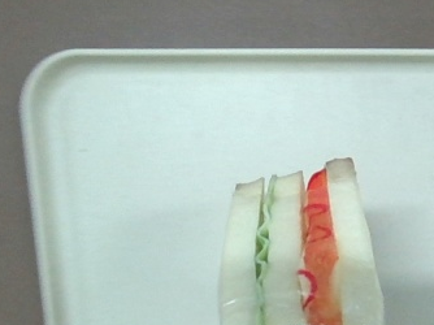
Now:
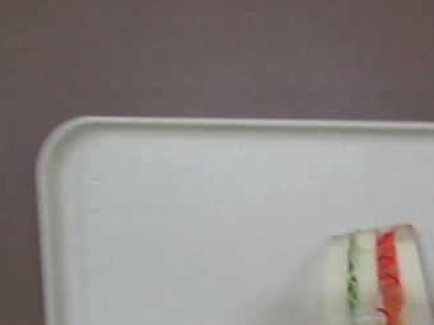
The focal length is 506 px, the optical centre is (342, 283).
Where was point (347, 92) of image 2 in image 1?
[340, 20]
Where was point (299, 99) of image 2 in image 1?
[291, 28]
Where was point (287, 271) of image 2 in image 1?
hidden
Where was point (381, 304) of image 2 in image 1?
moved
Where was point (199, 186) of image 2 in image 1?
[192, 121]
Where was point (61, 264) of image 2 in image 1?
[52, 206]
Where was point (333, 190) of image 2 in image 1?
[328, 121]
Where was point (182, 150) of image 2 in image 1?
[173, 83]
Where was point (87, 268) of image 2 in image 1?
[79, 209]
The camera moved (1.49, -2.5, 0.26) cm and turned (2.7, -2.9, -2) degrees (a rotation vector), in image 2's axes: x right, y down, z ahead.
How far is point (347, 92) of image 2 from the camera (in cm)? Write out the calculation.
In image 1: (340, 20)
Lens distortion: small
Corrected for the turn = (340, 20) rotated by (-2.7, 2.9, 2) degrees = (374, 50)
Parallax in y = 50 - 92 = -42 px
Pixels from centre = 50 - 283 = -233 px
Depth = (focal length × move down - pixels from centre × move ahead) / parallax = (506 × (-2.5) - (-233) × 0.26) / (-42) = (-1265 - (-60.58)) / (-42) = -1204.42 / (-42) = 28.7 cm
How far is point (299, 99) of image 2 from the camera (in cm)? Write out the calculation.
In image 1: (291, 28)
Lens distortion: small
Corrected for the turn = (291, 28) rotated by (-2.7, 2.9, 2) degrees = (326, 57)
Parallax in y = 57 - 99 = -42 px
Pixels from centre = 57 - 283 = -226 px
Depth = (focal length × move down - pixels from centre × move ahead) / parallax = (506 × (-2.5) - (-226) × 0.26) / (-42) = (-1265 - (-58.76)) / (-42) = -1206.24 / (-42) = 28.7 cm
